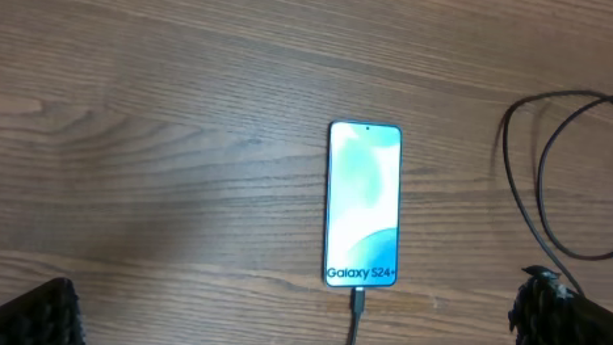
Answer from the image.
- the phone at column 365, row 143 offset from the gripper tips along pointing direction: 30.6cm
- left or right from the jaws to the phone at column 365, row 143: right
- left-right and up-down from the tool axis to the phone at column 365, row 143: 7.8cm right, then 10.3cm down
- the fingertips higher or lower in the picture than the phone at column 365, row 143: lower
